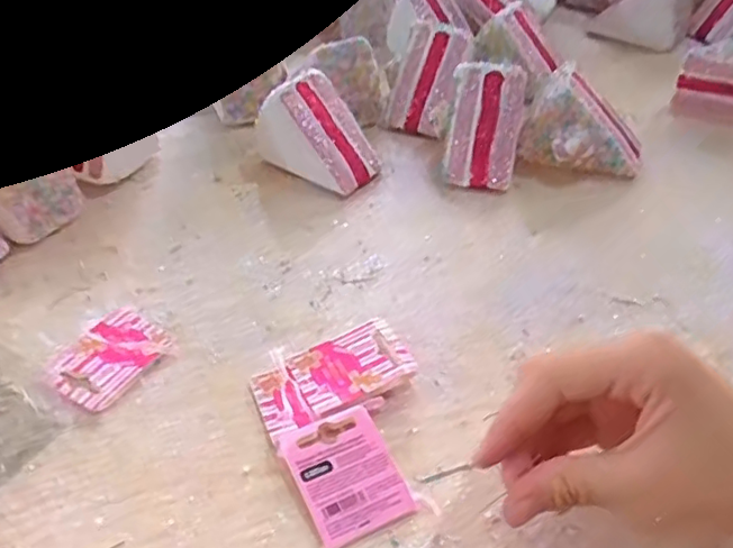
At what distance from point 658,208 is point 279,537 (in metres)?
0.349

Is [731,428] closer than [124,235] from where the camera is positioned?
Yes

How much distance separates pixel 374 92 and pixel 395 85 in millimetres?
23

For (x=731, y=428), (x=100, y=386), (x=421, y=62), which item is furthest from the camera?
(x=421, y=62)

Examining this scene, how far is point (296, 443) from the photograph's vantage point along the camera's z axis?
31.2cm

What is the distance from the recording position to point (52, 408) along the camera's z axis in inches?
13.06

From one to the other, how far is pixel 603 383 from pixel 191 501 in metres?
0.185

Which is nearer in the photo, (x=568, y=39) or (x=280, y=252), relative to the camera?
(x=280, y=252)

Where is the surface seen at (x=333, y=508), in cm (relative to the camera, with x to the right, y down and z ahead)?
(-1.5, 10.3, 29.2)

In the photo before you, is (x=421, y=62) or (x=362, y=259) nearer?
(x=362, y=259)

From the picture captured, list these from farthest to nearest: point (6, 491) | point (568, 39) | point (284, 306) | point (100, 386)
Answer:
point (568, 39) > point (284, 306) > point (100, 386) > point (6, 491)

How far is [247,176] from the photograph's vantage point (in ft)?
1.592

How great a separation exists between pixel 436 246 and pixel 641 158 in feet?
0.606

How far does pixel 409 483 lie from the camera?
0.304m

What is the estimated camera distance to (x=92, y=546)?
0.283 m

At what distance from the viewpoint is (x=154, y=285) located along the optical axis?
0.399m

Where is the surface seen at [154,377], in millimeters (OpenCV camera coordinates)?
(-112, 55, 349)

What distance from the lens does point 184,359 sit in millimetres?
358

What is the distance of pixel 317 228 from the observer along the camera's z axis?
44.5 centimetres

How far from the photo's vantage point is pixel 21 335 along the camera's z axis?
371 mm

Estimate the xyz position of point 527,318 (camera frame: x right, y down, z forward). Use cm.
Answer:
(9.3, 2.6, 38.3)

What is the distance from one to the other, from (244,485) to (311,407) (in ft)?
0.161
